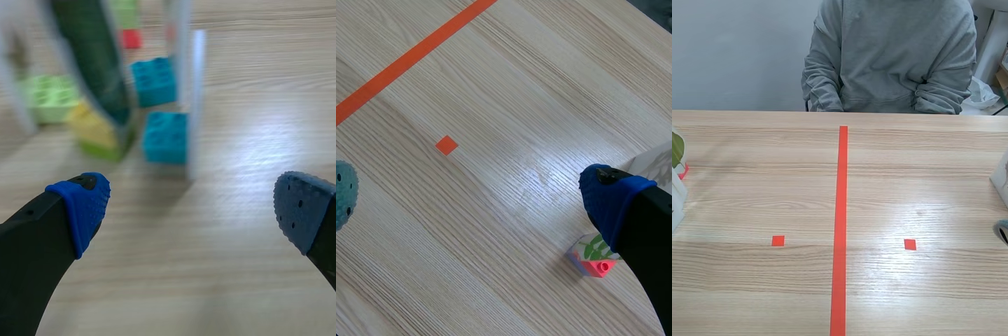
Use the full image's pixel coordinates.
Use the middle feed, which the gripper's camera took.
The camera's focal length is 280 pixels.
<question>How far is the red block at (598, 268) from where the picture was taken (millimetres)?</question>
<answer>267mm</answer>
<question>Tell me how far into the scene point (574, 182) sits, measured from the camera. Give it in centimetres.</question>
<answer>34.2cm</answer>
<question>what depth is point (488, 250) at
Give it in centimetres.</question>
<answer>29.9cm</answer>
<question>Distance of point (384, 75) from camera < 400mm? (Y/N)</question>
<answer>Y</answer>
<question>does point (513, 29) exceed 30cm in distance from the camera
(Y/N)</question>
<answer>Y</answer>
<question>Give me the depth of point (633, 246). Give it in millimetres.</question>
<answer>89mm</answer>
